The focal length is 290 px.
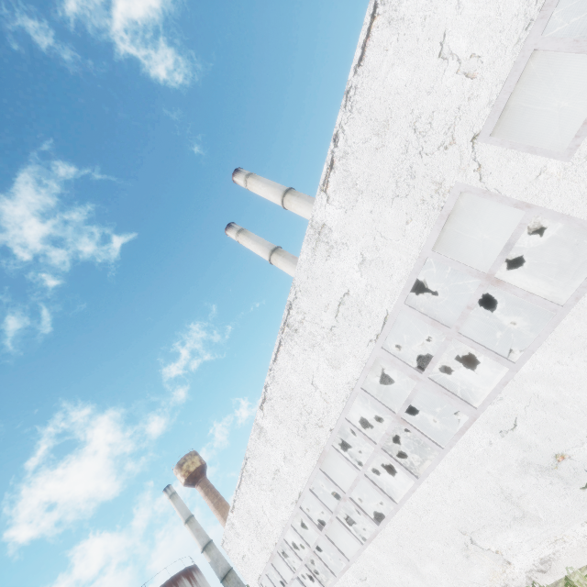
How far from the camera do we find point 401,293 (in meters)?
6.45

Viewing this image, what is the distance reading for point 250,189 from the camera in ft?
114

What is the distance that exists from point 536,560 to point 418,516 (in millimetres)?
2370

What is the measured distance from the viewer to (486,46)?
455cm

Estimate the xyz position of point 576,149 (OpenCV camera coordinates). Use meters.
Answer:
(4.11, -2.08, 4.26)

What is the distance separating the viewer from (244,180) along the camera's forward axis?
34.8m

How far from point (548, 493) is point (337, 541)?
17354mm

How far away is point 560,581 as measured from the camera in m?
5.79

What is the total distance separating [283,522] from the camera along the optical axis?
1188 cm

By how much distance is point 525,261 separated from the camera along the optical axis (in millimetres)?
19391

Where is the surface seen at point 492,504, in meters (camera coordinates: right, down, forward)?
(4.28, 4.56, 6.32)

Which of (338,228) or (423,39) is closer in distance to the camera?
(423,39)

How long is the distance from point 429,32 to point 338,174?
2.72 m

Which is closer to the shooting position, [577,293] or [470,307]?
[577,293]

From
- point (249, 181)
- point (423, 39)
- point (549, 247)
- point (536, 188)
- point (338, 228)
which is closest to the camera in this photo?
point (536, 188)

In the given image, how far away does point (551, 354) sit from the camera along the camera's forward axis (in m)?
5.02

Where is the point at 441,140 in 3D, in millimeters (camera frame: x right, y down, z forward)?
(2642, -2724, 5234)

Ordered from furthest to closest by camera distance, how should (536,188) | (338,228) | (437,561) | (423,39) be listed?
(437,561), (338,228), (423,39), (536,188)

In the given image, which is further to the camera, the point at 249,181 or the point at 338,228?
the point at 249,181

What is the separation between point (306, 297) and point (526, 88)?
1614 cm

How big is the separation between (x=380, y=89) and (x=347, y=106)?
2.39ft

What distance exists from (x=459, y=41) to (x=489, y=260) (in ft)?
63.8

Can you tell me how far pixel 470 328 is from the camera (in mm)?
12688
